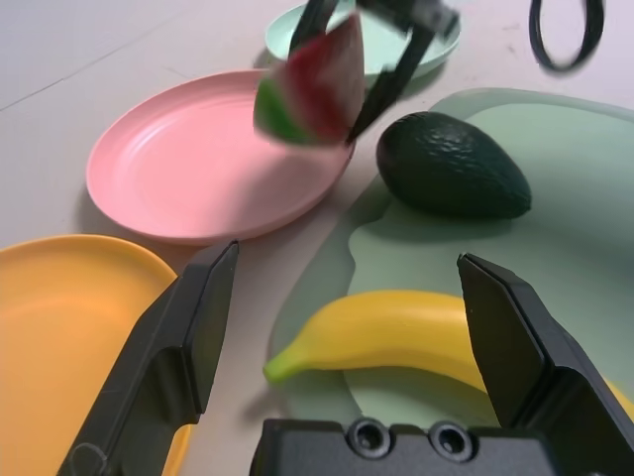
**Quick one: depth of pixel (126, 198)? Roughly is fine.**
0.28 m

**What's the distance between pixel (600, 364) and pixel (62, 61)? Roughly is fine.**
0.60 m

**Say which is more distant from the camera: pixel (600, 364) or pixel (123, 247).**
pixel (123, 247)

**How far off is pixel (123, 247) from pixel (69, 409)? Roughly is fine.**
0.09 m

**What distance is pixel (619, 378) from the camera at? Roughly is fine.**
0.17 m

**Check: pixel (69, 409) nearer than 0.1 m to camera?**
no

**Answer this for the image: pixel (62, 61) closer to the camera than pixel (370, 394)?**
no

